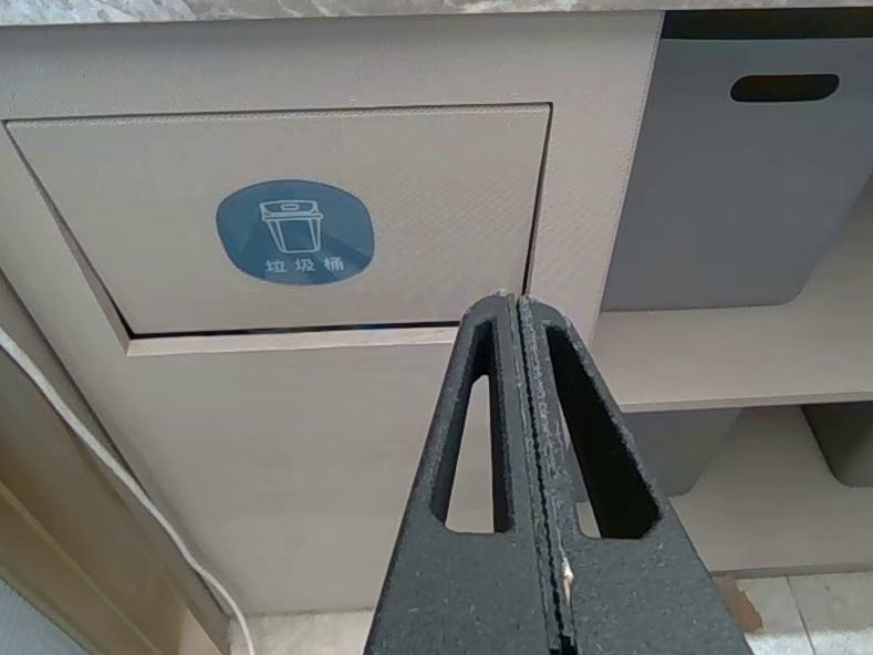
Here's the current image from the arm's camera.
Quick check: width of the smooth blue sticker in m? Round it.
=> 0.10 meters.
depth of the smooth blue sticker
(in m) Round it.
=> 0.46 meters.
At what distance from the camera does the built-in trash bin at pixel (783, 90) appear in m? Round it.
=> 0.54 meters.
